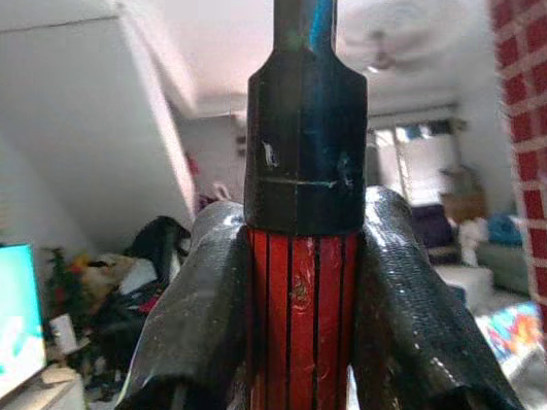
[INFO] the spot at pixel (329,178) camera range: 6.8 cm
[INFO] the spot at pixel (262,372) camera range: 7.9 cm
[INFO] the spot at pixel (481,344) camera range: 5.7 cm
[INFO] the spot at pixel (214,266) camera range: 6.8 cm
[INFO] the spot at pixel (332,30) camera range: 6.7 cm
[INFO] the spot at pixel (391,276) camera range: 6.4 cm
